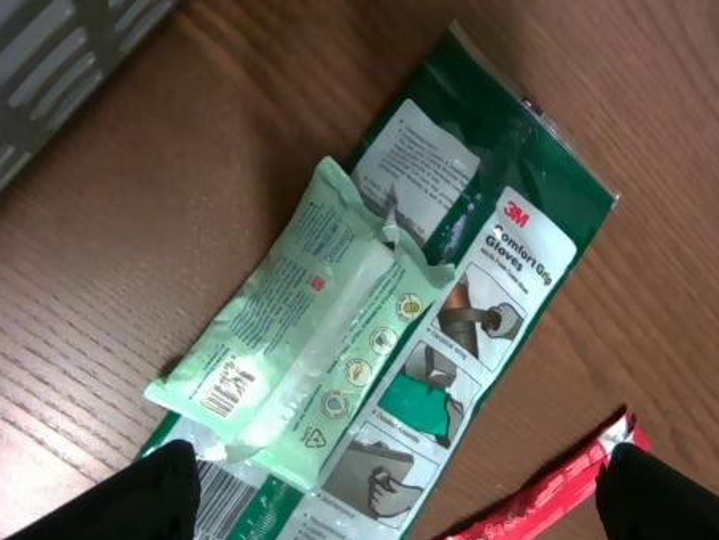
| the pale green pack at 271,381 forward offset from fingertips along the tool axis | 10.7 centimeters |
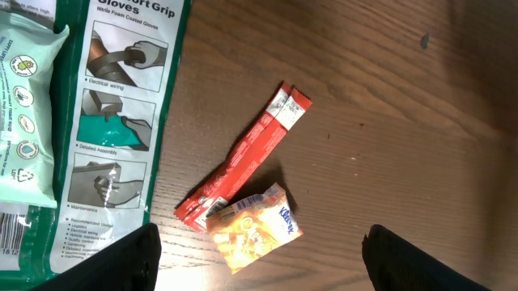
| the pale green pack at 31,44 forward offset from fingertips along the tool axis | 9.6 centimeters |
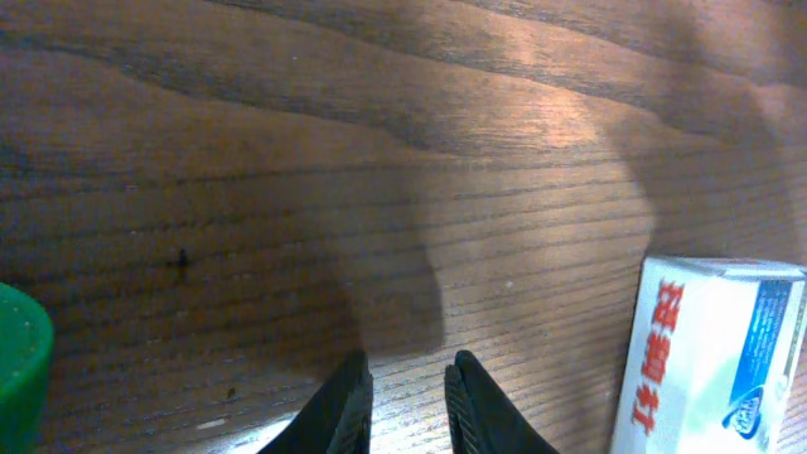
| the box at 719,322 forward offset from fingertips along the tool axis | 1.7 centimeters |
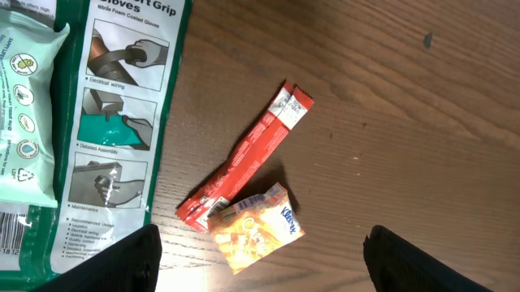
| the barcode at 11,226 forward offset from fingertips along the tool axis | 7.3 centimeters |
